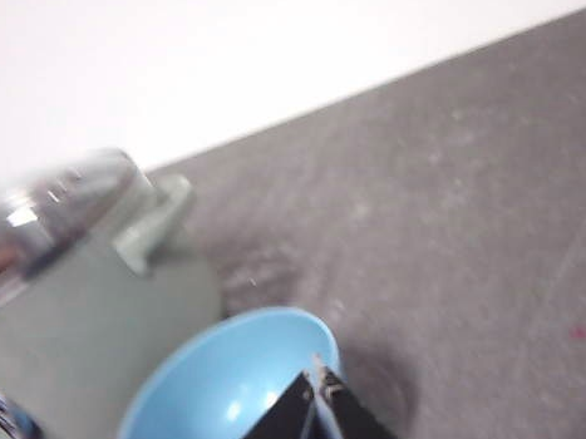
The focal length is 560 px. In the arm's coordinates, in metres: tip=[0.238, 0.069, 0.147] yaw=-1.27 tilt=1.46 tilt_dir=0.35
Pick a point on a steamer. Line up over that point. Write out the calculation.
Steamer: pixel (58, 340)
Spot straight below the gripper: below the image
Offset right in the image ≈ -0.157 m
Offset up in the image ≈ 0.140 m
Image right, in the arm's axes = (cos(yaw), sin(yaw)) = (cos(-1.27), sin(-1.27)) = (0.296, -0.955)
Image up, in the arm's axes = (-sin(yaw), cos(yaw)) = (0.955, 0.296)
Move = offset right · image right + offset up · image up = -0.157 · (0.296, -0.955) + 0.140 · (0.955, 0.296) = (0.087, 0.191) m
New position = tip + move = (0.238, 0.069) + (0.087, 0.191) = (0.325, 0.260) m
Length of the move = √(0.087² + 0.191²) = 0.210 m
Lined up to begin with (within 0.02 m)? 0.210 ≥ 0.02, so no
